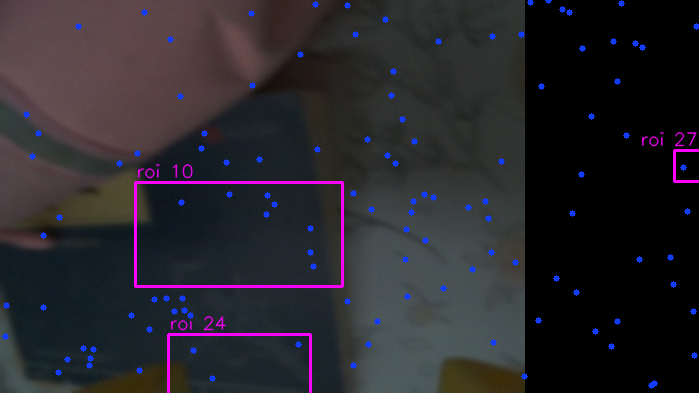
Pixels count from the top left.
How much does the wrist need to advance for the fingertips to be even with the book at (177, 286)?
Roughly 0.081 m

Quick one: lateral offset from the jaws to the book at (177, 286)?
Left by 0.057 m

